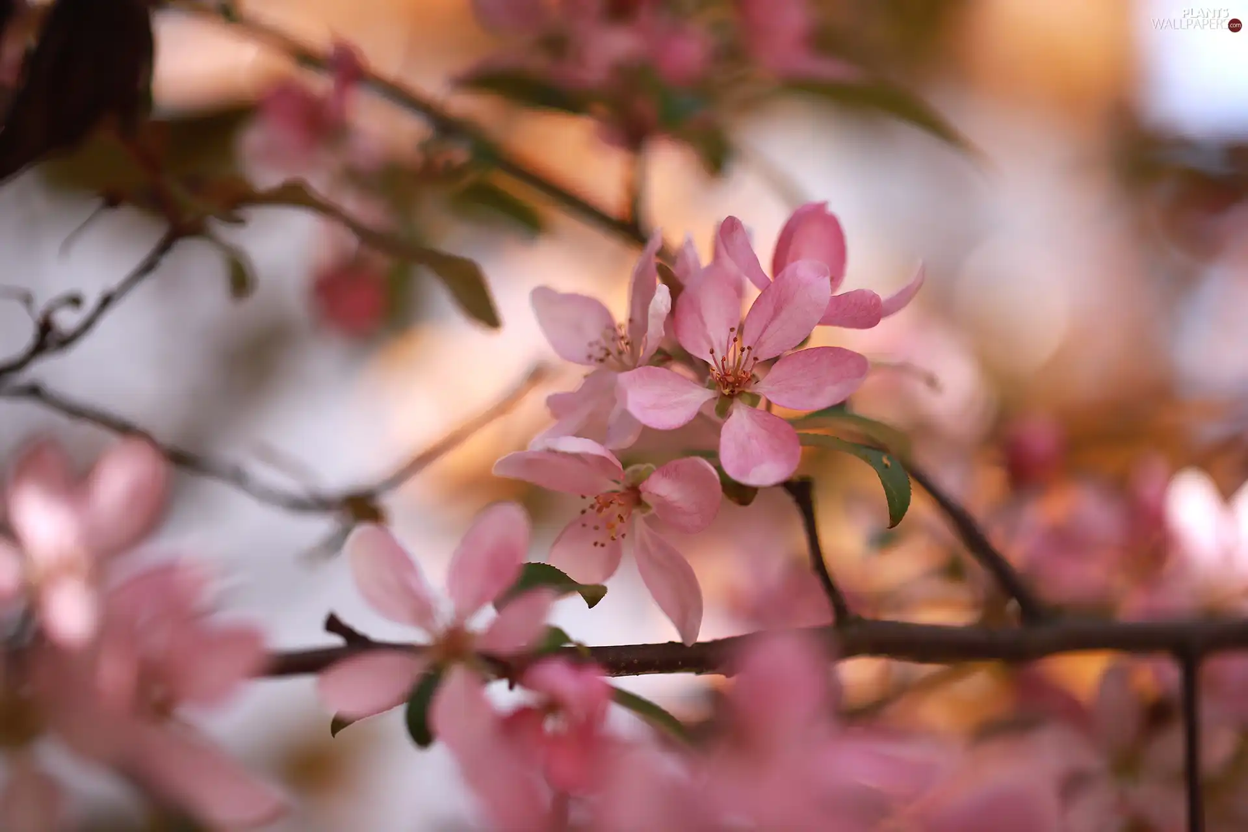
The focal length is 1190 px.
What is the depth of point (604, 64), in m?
0.306
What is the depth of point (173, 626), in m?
0.161
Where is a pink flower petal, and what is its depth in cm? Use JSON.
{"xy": [559, 469], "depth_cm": 18.2}
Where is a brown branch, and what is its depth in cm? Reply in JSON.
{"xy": [983, 549], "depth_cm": 22.6}
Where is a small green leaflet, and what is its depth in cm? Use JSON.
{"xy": [550, 583], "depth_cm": 18.1}
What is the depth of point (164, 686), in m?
0.157
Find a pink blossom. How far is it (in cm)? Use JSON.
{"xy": [743, 363], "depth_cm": 19.1}
